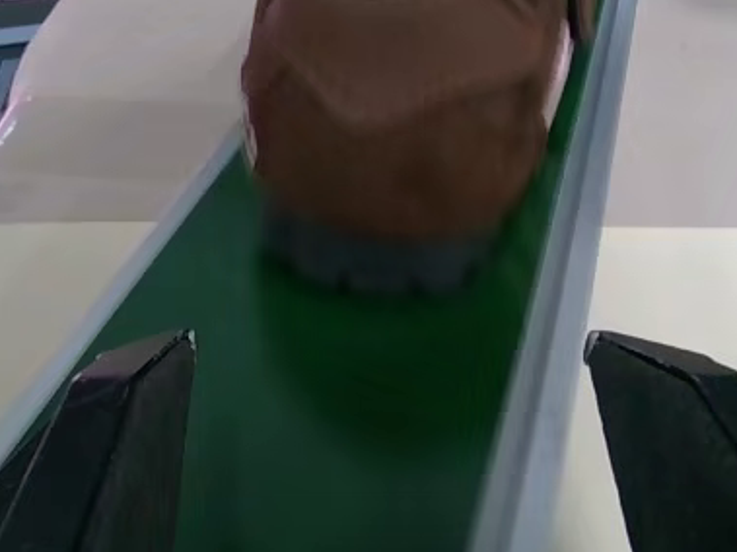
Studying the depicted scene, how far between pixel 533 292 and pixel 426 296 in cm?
2.2

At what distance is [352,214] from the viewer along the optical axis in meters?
0.152

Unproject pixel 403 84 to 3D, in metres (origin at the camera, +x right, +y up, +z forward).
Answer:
(0.006, 0.033, 0.134)

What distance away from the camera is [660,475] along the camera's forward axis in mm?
85

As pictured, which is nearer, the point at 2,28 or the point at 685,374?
the point at 685,374

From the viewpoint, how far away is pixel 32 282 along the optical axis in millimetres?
249

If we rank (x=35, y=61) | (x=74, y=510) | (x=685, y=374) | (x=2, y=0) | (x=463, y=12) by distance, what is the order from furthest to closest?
(x=2, y=0)
(x=35, y=61)
(x=463, y=12)
(x=685, y=374)
(x=74, y=510)

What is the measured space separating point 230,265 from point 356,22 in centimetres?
6.1

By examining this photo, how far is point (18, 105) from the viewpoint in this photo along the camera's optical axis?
1.103ft

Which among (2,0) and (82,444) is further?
(2,0)

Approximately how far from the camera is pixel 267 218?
0.545ft

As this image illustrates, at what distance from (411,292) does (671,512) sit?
8.4cm

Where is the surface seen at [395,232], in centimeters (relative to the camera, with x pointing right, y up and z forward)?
(0.5, 0.9, 15.2)

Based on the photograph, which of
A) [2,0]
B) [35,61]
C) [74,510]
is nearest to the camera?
[74,510]

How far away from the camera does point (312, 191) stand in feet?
0.500

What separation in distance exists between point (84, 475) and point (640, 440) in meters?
0.063

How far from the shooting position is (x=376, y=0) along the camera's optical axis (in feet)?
0.439

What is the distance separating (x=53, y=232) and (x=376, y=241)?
6.32 inches

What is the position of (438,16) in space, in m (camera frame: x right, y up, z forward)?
(0.012, 0.044, 0.134)

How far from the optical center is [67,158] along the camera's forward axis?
11.83 inches

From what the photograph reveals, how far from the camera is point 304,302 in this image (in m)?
0.158

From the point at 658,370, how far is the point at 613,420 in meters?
0.014

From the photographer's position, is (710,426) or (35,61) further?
(35,61)
